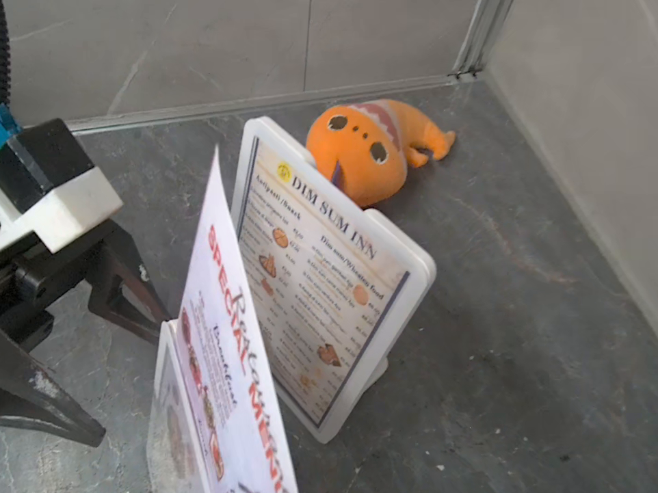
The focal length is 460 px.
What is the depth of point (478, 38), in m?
0.713
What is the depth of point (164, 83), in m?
0.665
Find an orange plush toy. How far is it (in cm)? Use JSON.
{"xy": [366, 139], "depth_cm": 49.4}
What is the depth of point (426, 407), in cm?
44.9
